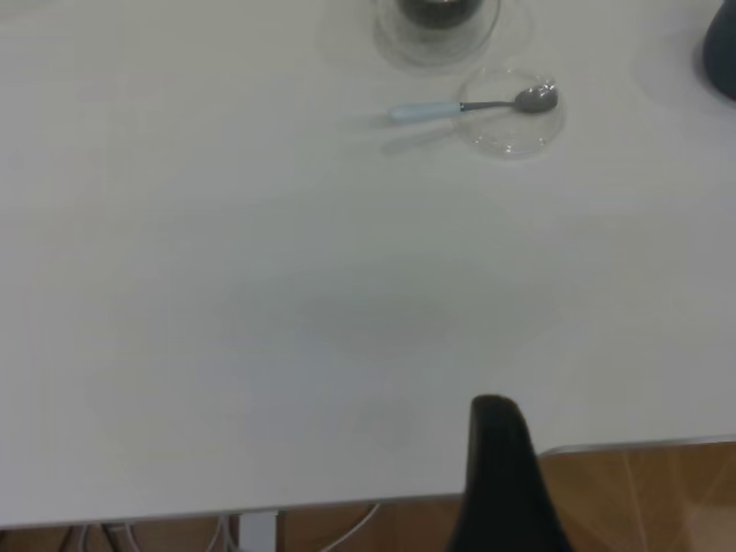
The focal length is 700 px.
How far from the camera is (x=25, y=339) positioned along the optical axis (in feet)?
1.651

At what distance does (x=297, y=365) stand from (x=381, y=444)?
80 mm

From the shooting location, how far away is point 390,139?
0.568 m

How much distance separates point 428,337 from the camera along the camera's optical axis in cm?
49.7

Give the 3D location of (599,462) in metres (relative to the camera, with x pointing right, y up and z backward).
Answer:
(0.454, -0.364, -1.441)

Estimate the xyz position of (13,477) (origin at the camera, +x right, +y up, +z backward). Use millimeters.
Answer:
(-236, -126, -463)

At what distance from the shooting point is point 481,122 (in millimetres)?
570

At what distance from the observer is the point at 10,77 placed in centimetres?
60.2

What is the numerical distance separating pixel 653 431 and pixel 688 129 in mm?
248

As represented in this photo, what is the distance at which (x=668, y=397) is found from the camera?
0.476m

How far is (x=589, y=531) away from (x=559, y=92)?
106.2cm

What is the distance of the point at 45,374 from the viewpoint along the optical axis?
492 mm

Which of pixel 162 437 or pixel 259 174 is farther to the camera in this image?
pixel 259 174

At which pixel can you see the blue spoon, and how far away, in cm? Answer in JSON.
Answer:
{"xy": [460, 108], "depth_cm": 57.5}

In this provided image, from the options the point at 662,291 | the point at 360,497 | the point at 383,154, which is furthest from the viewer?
the point at 383,154

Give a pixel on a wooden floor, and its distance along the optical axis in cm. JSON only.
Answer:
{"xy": [644, 493], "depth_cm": 141.4}

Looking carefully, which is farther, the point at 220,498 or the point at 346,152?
the point at 346,152

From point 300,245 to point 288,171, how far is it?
0.067m

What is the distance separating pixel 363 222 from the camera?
537 mm
